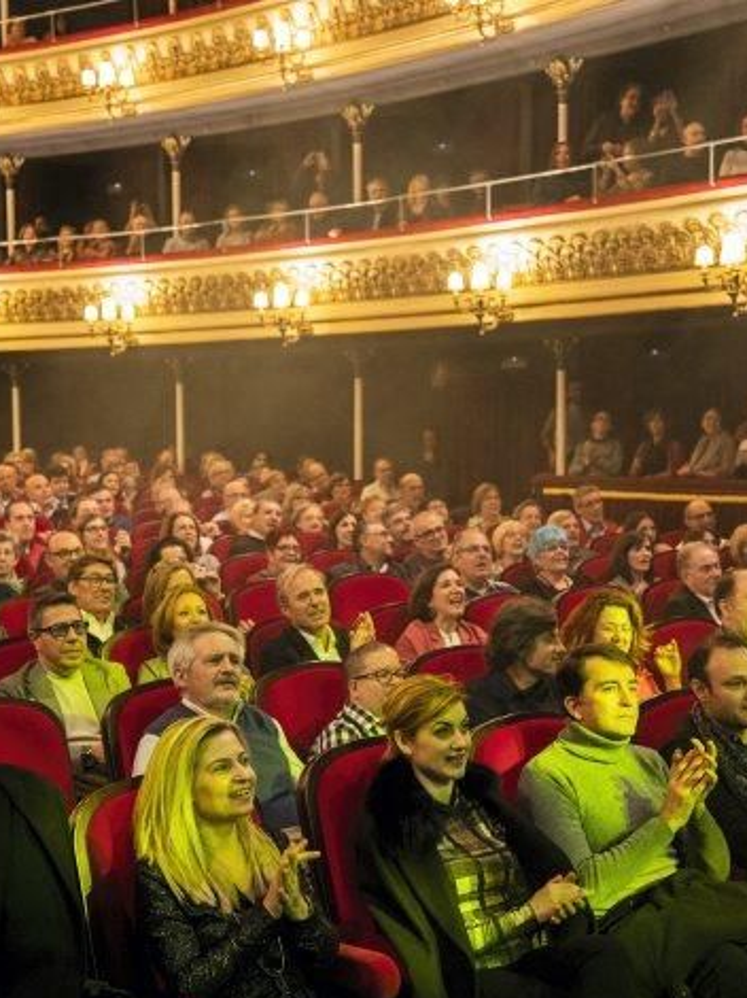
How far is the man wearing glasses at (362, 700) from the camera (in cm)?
409.4
